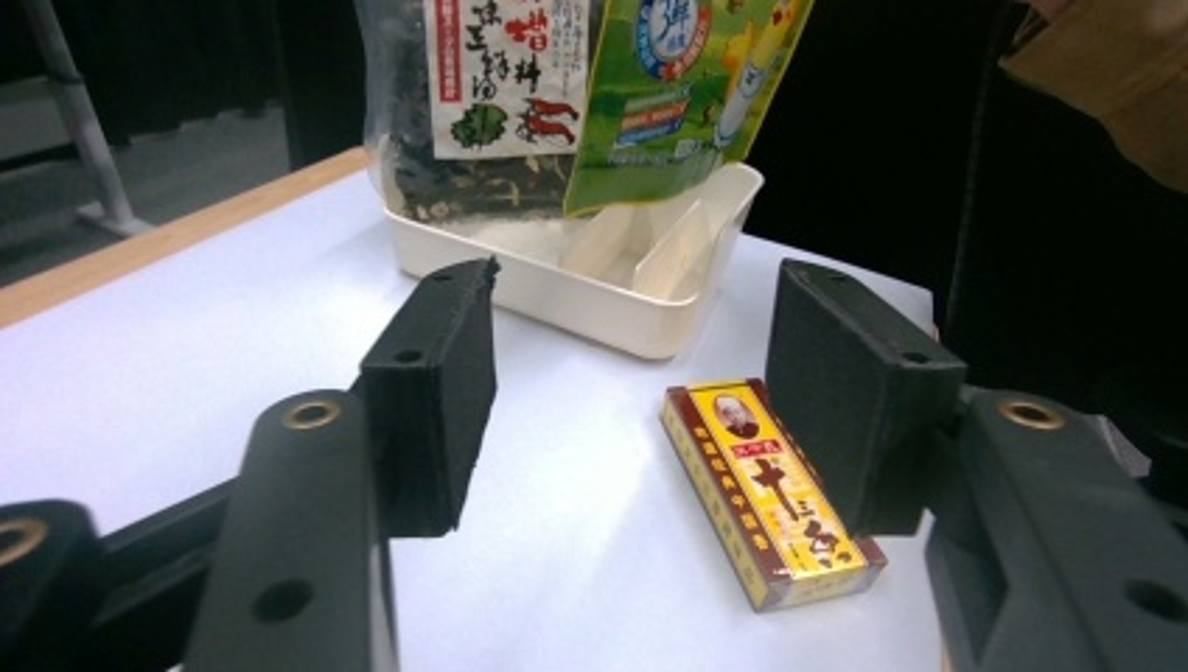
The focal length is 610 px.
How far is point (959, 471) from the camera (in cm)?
7.4
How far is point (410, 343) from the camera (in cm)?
8.2
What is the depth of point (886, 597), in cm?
27.0
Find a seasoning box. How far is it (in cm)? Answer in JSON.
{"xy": [797, 561], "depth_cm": 25.3}
